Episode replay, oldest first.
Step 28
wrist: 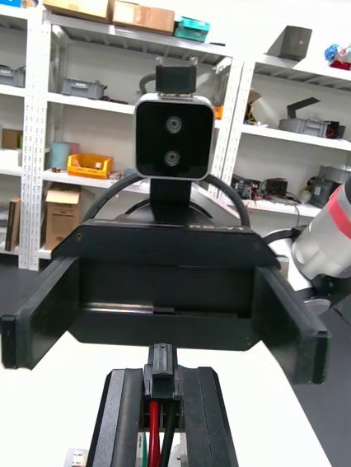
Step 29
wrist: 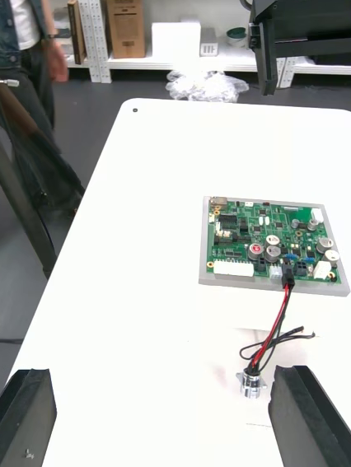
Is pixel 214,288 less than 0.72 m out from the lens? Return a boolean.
true
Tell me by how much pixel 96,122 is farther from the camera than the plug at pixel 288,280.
1.85 m
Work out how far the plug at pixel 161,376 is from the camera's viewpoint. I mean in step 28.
0.10 m
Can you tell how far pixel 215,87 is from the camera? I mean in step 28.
2.96 m
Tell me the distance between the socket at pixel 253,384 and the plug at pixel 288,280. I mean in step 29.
0.15 m
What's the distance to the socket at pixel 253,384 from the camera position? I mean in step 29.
0.44 m
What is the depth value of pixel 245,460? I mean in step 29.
0.42 m
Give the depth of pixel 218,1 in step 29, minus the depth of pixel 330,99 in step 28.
-0.48 m
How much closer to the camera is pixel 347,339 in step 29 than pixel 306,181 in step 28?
2.75 m
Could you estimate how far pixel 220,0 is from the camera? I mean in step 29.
2.57 m
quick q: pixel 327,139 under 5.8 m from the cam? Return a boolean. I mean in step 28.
true
